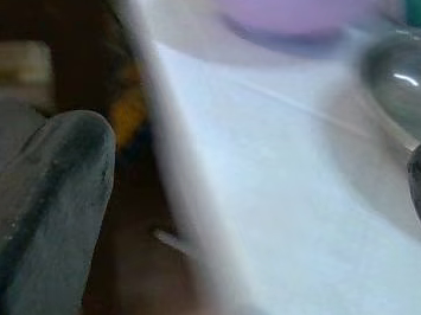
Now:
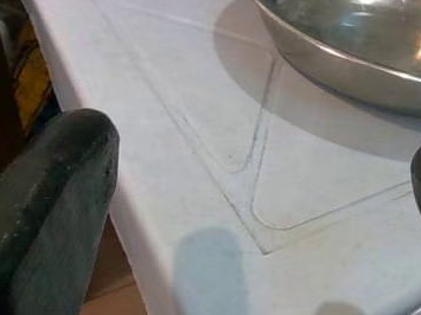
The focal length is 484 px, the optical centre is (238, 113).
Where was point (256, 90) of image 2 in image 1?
[362, 185]
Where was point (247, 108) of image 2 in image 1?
[352, 203]
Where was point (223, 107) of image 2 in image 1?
[330, 199]
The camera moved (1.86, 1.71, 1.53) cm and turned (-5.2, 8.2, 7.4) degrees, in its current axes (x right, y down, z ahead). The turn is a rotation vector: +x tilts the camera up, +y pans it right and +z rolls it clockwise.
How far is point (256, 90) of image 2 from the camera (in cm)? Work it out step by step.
Match in image 1: (362, 185)
Lens distortion: small
Corrected for the turn = (362, 185) rotated by (5.2, -8.2, -7.4) degrees = (295, 128)
Shift in x = 295 - 256 = 39 px
Pixels from centre = 295 - 238 = 57 px
Depth = (focal length * move right - pixels from centre * move ahead) / shift = (484 * 1.86 - 57 * 1.53) / 39 = (900.24 - 87.21) / 39 = 813.03 / 39 = 20.8 cm
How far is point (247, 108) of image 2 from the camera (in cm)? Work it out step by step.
Match in image 1: (352, 203)
Lens distortion: small
Corrected for the turn = (352, 203) rotated by (5.2, -8.2, -7.4) degrees = (287, 146)
Shift in x = 287 - 247 = 40 px
Pixels from centre = 287 - 238 = 49 px
Depth = (focal length * move right - pixels from centre * move ahead) / shift = (484 * 1.86 - 49 * 1.53) / 40 = (900.24 - 74.97) / 40 = 825.27 / 40 = 20.6 cm
